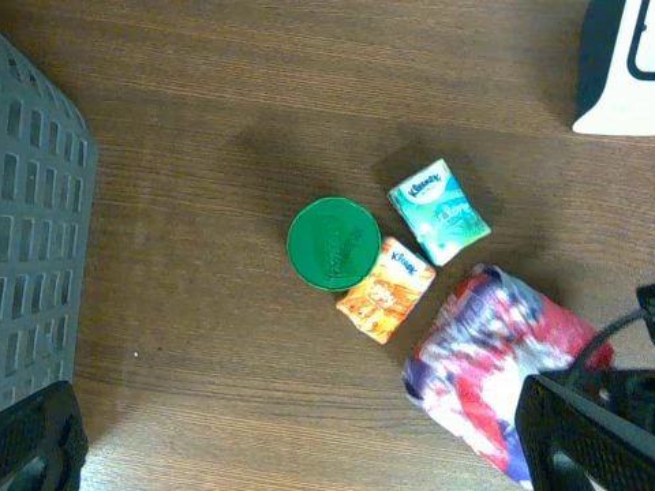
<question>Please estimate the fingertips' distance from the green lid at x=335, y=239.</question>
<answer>21.9 centimetres</answer>
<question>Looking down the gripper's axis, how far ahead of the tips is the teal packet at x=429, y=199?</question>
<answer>27.1 centimetres</answer>
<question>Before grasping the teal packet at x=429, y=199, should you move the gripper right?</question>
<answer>Yes</answer>
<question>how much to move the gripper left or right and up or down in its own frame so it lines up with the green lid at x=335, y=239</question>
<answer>Right by 2.3 centimetres and down by 6.0 centimetres</answer>
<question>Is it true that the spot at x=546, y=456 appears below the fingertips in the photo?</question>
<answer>Yes</answer>
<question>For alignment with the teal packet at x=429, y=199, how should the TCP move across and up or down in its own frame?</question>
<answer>Right by 10.3 centimetres and down by 5.2 centimetres</answer>
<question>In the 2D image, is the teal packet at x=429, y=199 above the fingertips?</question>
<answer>Yes</answer>
